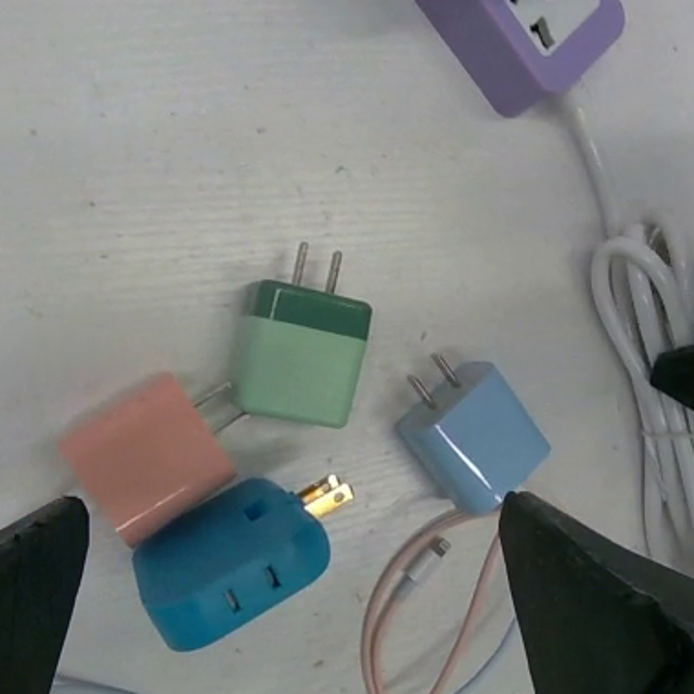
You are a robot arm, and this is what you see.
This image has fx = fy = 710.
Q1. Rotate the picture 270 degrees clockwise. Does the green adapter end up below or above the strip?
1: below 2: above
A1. 1

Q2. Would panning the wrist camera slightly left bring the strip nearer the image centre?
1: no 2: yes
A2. 1

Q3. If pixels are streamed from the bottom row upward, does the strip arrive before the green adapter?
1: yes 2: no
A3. 2

